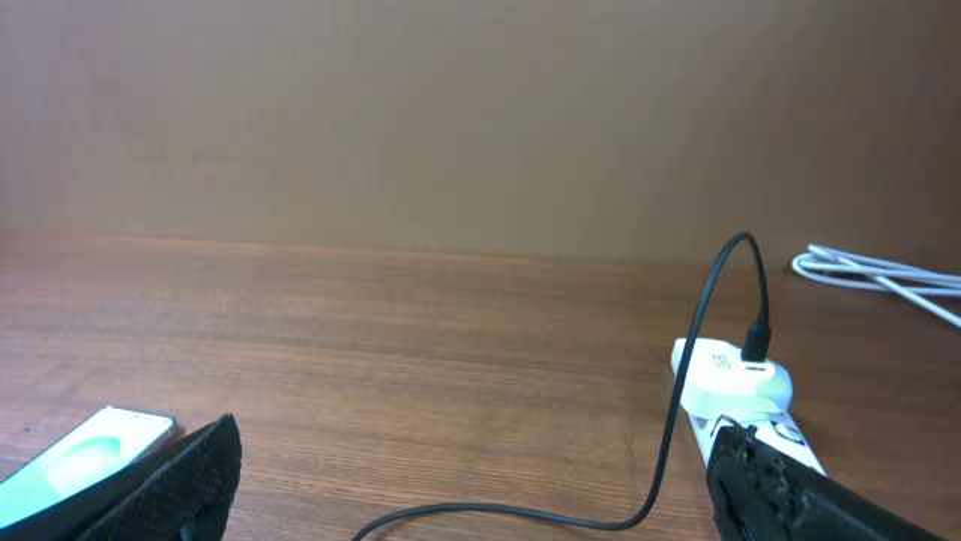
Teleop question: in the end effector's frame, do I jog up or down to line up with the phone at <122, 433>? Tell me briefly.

It's down in the gripper's frame.

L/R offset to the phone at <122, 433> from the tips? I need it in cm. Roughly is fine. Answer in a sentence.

To be in line with the phone at <122, 433>, the fingertips should slide 25 cm to the left.

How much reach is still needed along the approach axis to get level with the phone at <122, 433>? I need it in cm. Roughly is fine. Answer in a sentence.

The phone at <122, 433> lies ahead of the gripper tips, along the gripper axis, by 19 cm.

